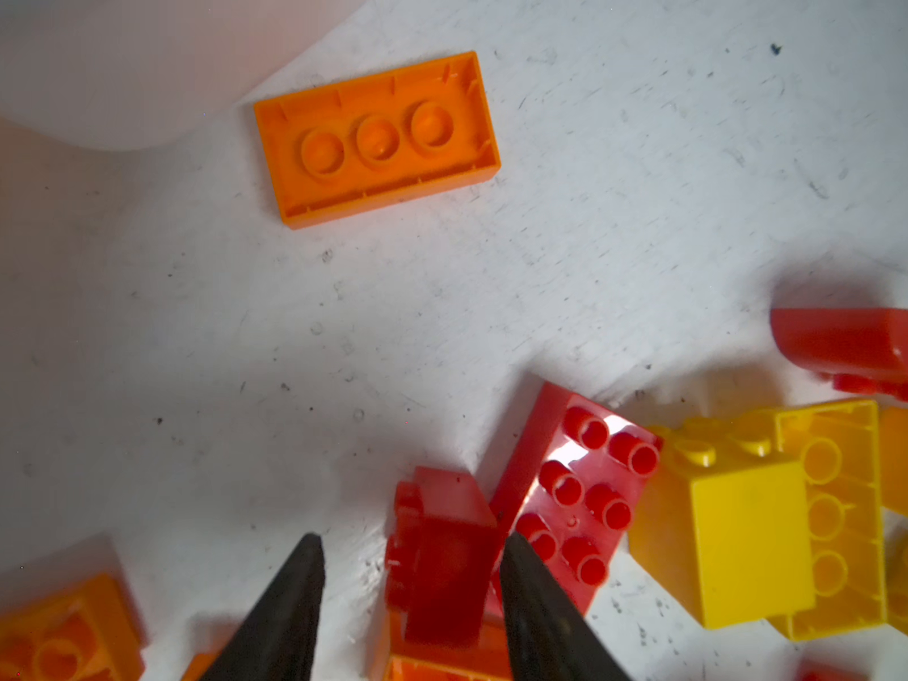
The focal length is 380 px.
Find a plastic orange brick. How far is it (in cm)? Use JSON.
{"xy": [380, 140], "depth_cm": 11.3}
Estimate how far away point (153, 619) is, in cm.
12.2
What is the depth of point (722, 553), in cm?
10.1
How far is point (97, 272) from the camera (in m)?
0.116
